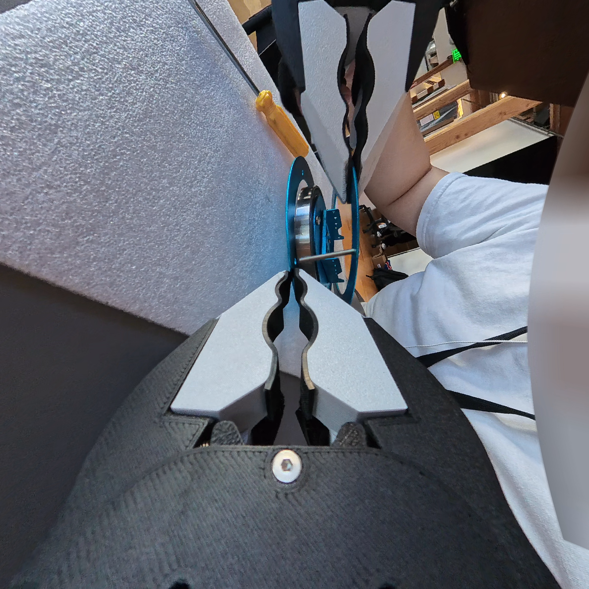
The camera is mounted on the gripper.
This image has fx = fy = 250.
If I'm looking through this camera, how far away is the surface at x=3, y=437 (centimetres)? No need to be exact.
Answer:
7 cm
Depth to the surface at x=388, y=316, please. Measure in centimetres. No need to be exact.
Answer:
34 cm
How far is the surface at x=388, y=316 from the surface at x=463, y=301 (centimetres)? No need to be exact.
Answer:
9 cm
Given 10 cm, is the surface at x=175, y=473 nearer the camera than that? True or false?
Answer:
True
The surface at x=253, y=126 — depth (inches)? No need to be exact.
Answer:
8 in
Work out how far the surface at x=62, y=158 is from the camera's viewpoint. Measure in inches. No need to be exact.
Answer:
4 in
